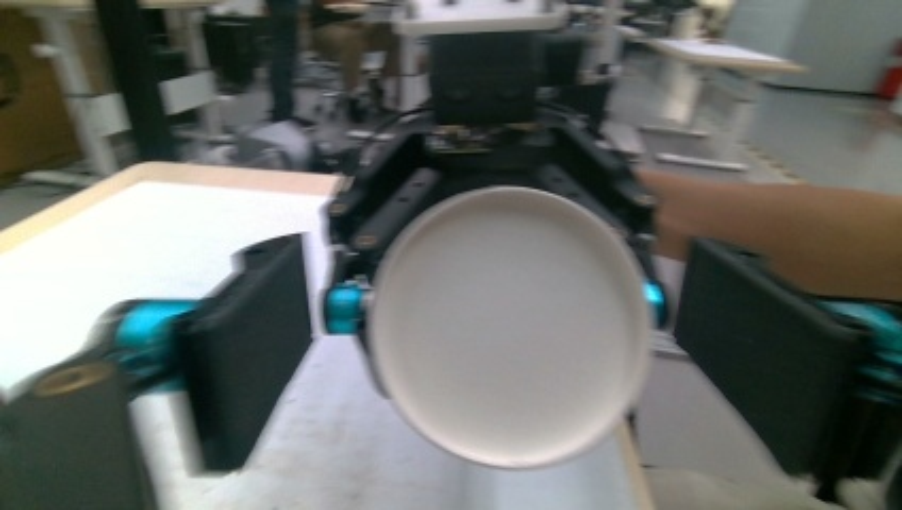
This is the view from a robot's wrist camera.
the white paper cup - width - 68 millimeters
